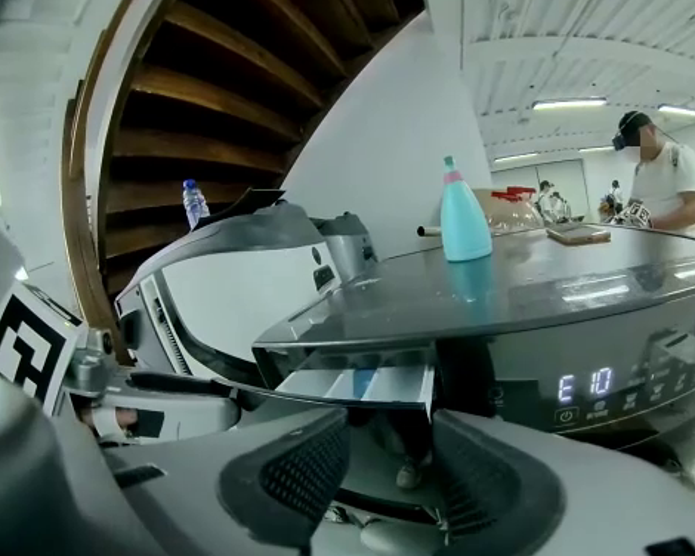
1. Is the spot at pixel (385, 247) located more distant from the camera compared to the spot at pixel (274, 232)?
Yes
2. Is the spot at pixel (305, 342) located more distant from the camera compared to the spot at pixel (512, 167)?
No
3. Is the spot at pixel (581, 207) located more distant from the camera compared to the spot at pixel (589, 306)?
Yes
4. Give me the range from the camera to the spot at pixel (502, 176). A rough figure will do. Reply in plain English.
From the viewpoint of this photo, the spot at pixel (502, 176) is 4.7 metres away.
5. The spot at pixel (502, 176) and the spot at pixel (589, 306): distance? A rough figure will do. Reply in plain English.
As the crow flies, the spot at pixel (502, 176) to the spot at pixel (589, 306) is 6.6 metres.
